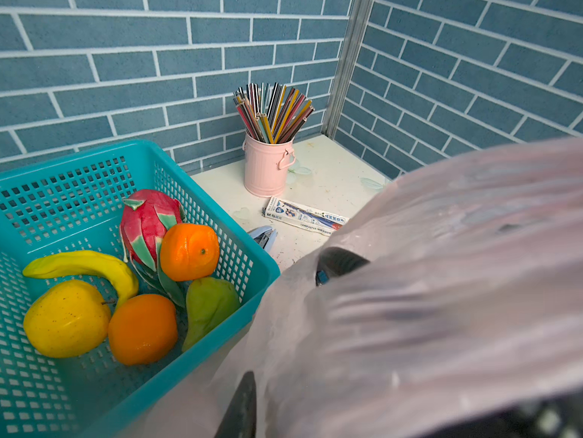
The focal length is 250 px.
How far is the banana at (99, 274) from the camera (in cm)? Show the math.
Real span: about 14.0 cm
Endpoints: (40, 257), (138, 286)
Span in the image = sqrt((138 - 40)^2 + (286 - 257)^2) = 102 px
Depth = focal length * real span / span in the image = 250 * 14.0 / 102 = 34.3 cm
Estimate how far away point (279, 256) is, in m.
0.440
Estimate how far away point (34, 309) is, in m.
0.260
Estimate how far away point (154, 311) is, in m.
0.296
